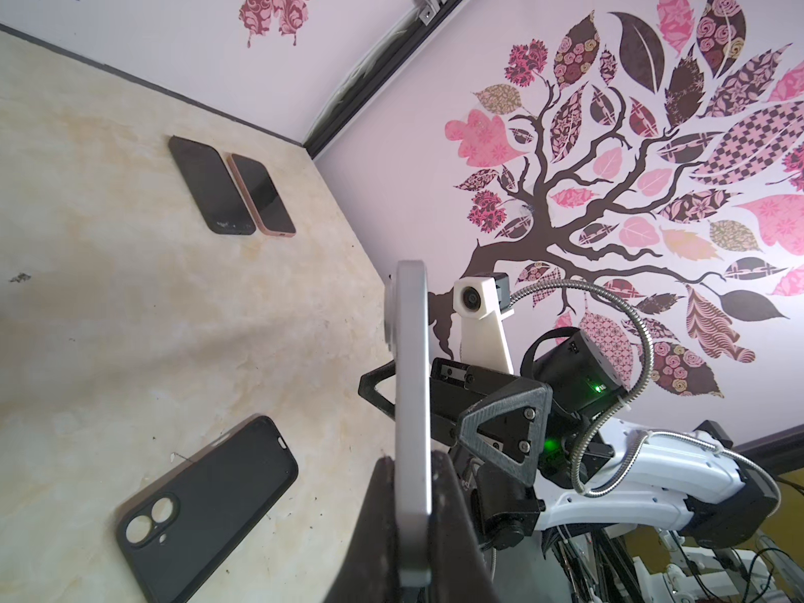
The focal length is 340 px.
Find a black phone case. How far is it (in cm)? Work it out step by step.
Pixel: (224, 492)
Endpoints: (181, 472), (236, 545)
Apparent size = sqrt((236 - 181)^2 + (545 - 472)^2) = 91 px
Real size ≈ 7.5 cm
Distance = focal length * real size / apparent size = 340 * 7.5 / 91 = 28.0 cm
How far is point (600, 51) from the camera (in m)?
0.649
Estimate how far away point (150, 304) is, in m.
0.341
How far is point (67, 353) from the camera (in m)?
0.269
